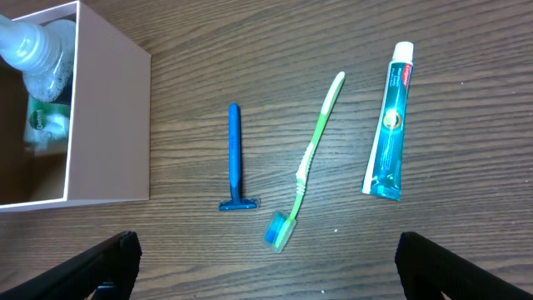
Robot, how far are your fingertips from the teal toothpaste tube?
[1] 0.322 meters
[2] 0.102 meters
[3] 0.182 meters

[3]

Looking at this frame, should the TCP go left to align with the bottle at [36, 46]?
[1] Yes
[2] No

[1]

By how much should the gripper move forward to bring its tips level with the bottle at [36, 46]?
[1] 0.117 meters
[2] 0.165 meters
[3] 0.231 meters

[2]

What's the forward offset of the green toothbrush from the fingertips along the tool axis?
[1] 0.065 meters
[2] 0.133 meters
[3] 0.269 meters

[2]

Which direction and how far sideways to align the fingertips with the green toothbrush, in meters?

0.016 meters right

